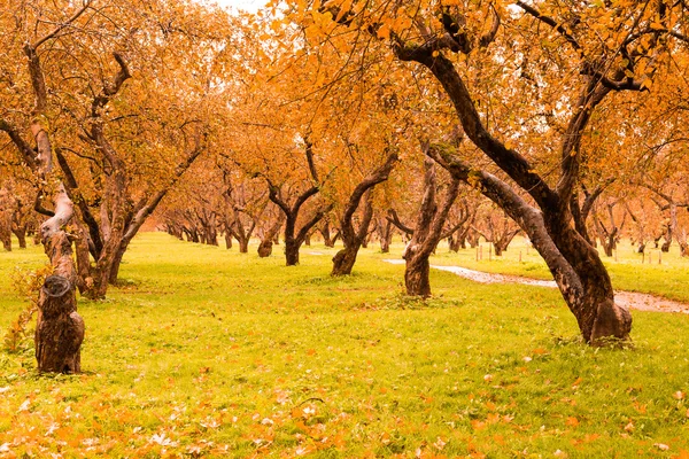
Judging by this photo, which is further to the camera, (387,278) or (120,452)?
(387,278)

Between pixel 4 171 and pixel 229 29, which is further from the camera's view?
pixel 4 171

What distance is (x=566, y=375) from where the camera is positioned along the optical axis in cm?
952

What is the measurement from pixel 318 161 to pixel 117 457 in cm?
2817

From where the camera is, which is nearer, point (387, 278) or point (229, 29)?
point (229, 29)

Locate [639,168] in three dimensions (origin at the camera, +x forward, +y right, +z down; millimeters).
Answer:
(12617, 7134, -1488)

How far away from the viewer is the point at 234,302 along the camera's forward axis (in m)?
20.0

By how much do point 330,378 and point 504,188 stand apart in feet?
17.5

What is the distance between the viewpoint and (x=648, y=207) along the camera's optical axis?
54.8 metres

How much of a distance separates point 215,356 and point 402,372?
4.37 meters

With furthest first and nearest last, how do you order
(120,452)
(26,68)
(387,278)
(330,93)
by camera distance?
(387,278)
(26,68)
(330,93)
(120,452)

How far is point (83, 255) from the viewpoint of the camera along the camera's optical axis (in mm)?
18094

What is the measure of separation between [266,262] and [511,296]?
2009 centimetres

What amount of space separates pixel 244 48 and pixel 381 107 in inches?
205

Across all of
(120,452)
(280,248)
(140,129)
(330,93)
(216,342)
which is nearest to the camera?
(120,452)

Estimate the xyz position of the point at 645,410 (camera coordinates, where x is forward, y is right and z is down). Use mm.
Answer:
(7746, 4482, 2689)

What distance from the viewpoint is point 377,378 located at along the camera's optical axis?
9883mm

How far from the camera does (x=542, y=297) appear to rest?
64.1 ft

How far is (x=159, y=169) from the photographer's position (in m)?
19.8

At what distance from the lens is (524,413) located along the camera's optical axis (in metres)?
8.02

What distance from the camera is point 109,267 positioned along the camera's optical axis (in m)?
19.2

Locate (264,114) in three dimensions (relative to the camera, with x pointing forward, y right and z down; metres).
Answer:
(26.52, -4.06, -5.87)

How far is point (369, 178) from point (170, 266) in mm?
16531
